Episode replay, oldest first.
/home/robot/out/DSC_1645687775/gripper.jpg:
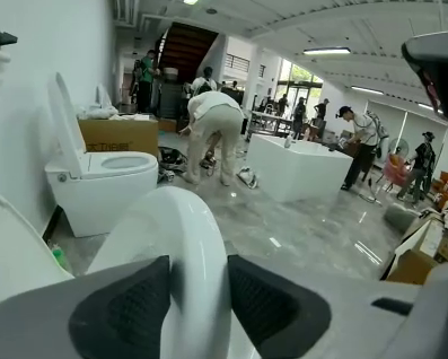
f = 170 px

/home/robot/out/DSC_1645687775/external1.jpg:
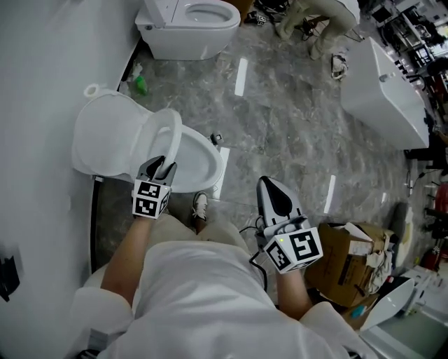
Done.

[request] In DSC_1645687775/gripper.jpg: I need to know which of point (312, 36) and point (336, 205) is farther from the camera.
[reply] Point (312, 36), it's more distant.
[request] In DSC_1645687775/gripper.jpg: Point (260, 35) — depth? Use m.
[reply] About 3.53 m from the camera.
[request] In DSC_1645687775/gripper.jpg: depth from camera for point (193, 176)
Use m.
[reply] Maybe 1.82 m.
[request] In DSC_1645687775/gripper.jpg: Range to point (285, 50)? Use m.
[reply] Point (285, 50) sits about 4.49 m away.
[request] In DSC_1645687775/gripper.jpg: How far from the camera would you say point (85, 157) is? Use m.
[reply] 0.89 m, roughly.
